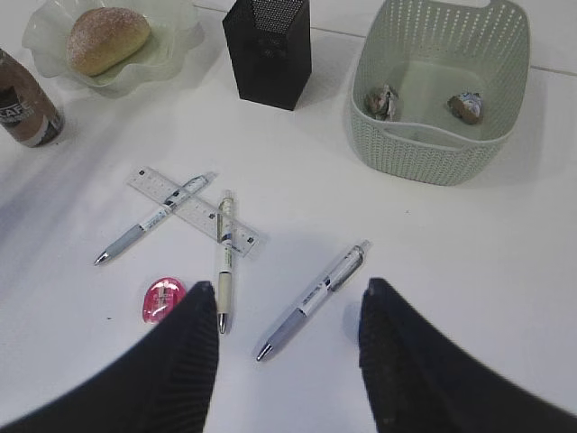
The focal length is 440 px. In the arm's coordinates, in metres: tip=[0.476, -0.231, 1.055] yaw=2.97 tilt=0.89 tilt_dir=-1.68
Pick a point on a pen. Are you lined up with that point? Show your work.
Pen: at (335, 279)
Where the gripper would land if it went straight down: (306, 380)
Error right in the image ≈ 0.030 m
Error up in the image ≈ 0.084 m
Image right, in the arm's axes = (cos(yaw), sin(yaw)) = (cos(2.97), sin(2.97)) = (-0.985, 0.171)
Image up, in the arm's axes = (-sin(yaw), cos(yaw)) = (-0.171, -0.985)
Move = error right × image right + error up × image up = 0.030 × (-0.985, 0.171) + 0.084 × (-0.171, -0.985) = (-0.044, -0.078) m
Goal = tip + move = (0.476, -0.231) + (-0.044, -0.078) = (0.432, -0.309) m
Length of the move = √((-0.044)² + (-0.078)²) = 0.090 m
Lined up (within 0.02 m)? 0.090 ≥ 0.02, so no
